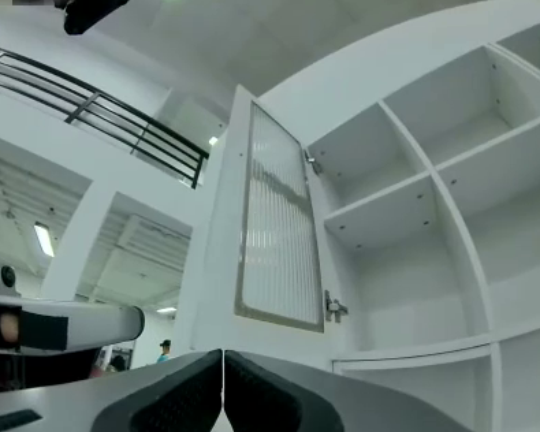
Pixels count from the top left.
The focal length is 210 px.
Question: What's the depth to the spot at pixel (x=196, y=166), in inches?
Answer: The spot at pixel (x=196, y=166) sits about 98.5 inches away.

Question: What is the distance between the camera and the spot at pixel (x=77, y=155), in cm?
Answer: Estimated at 125.0 centimeters.

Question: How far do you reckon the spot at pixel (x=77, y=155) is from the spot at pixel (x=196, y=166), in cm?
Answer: The distance is about 140.0 centimeters.

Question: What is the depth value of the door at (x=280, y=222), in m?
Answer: 0.379 meters or so.

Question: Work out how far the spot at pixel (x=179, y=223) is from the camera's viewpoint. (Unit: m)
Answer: Maybe 1.765 meters.

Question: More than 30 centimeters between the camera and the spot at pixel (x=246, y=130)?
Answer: yes

